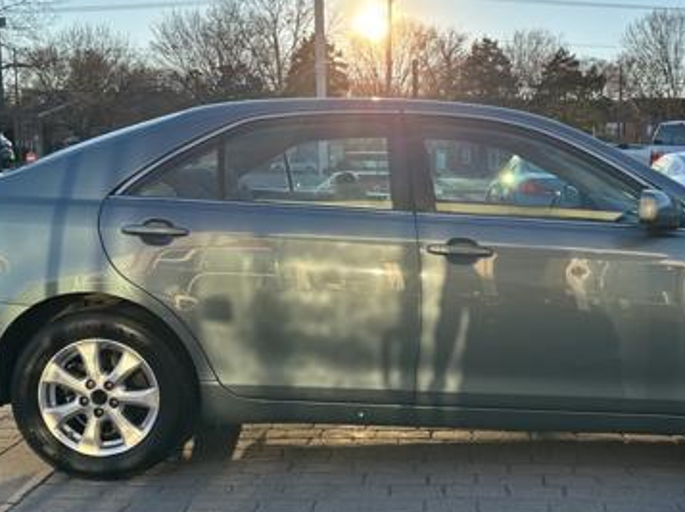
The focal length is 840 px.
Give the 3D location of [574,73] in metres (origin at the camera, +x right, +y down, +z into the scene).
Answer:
(17.56, -13.81, 63.00)

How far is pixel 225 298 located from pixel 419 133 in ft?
3.79

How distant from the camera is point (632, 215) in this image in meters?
3.71

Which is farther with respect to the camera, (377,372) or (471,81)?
(471,81)

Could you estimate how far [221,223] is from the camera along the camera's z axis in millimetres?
3875

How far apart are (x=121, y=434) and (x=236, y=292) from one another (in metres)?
0.86

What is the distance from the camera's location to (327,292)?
3.78 meters

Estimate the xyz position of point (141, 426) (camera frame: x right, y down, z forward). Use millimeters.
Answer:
(-915, 785, 3972)

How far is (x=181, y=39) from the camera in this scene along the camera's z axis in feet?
189

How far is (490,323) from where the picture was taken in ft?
12.1

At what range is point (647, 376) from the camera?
3.63 meters

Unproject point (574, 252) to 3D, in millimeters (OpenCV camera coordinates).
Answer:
(1022, -18, 3641)

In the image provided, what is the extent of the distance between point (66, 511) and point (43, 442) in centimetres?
44

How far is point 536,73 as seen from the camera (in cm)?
6741

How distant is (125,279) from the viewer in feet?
12.8

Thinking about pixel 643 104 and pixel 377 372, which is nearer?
pixel 377 372

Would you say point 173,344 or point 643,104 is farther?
point 643,104

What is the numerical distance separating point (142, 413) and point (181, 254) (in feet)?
2.52

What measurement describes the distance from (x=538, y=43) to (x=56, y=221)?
6943 cm

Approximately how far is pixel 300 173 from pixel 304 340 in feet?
2.54

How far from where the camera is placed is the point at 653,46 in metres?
67.3
